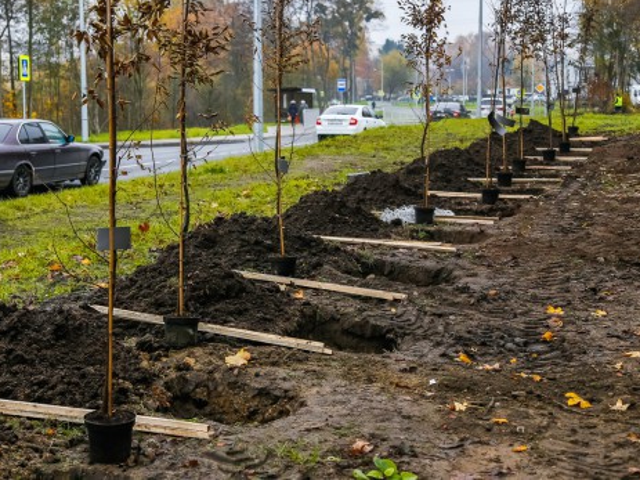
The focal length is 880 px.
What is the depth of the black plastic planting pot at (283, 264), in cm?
782.8
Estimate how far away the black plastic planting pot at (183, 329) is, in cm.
581.2
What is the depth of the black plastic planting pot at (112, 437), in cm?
395.5
